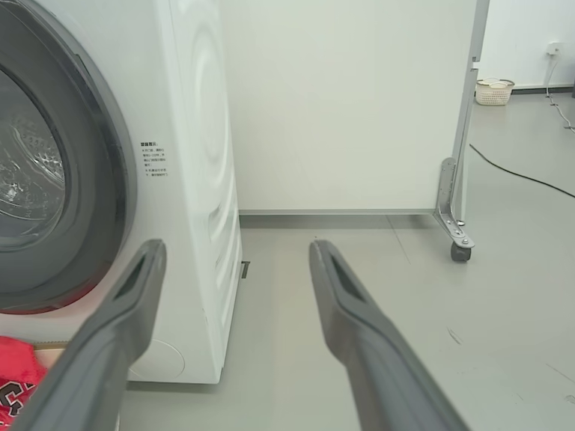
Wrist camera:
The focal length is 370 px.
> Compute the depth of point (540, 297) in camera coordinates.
945 mm
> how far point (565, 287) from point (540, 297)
85 mm
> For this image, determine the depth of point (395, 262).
1090 mm
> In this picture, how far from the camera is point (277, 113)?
1043 mm
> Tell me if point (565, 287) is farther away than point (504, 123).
no
